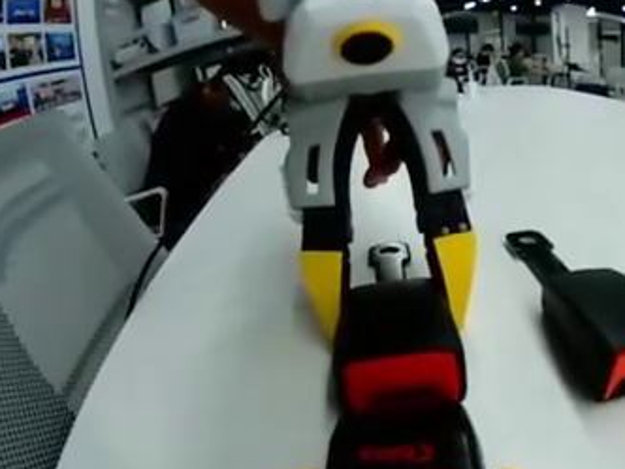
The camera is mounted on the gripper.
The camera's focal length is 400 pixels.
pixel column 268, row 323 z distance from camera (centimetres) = 22.9
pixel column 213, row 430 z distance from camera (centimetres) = 16.1
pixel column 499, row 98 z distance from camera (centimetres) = 105.2
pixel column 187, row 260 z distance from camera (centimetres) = 34.8
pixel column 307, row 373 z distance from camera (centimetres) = 18.2
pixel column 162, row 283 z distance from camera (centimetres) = 31.6
